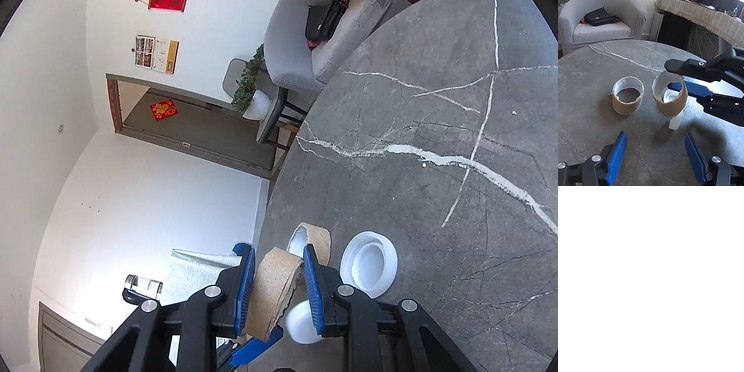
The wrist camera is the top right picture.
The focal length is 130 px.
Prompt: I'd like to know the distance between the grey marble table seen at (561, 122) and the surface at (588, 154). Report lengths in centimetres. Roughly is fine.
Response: 6 cm

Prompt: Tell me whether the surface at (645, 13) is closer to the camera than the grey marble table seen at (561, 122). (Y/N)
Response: N

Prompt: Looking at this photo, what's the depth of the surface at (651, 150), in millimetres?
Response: 132 mm

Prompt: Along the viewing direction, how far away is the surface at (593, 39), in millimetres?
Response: 825 mm

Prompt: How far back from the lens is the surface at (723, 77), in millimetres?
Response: 101 mm

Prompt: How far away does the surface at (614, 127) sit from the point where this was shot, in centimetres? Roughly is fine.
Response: 14 cm

